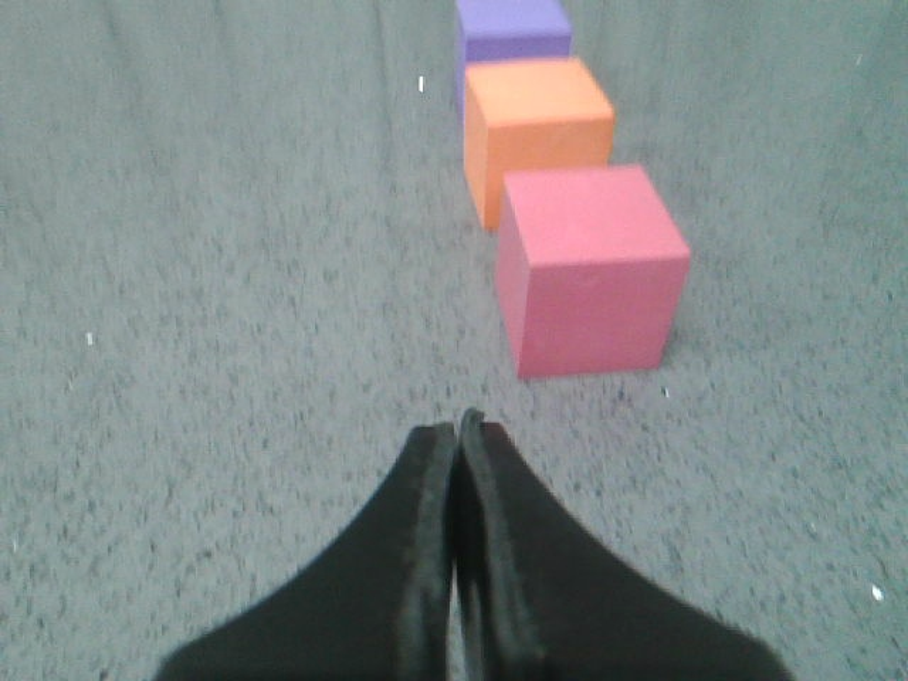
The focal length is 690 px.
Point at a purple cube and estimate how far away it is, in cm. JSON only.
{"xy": [500, 29], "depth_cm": 39.7}
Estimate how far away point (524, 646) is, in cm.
6.1
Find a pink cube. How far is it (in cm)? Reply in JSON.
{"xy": [593, 254], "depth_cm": 24.9}
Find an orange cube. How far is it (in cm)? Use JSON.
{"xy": [541, 114], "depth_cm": 32.6}
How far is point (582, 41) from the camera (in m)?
0.536
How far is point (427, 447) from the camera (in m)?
0.109
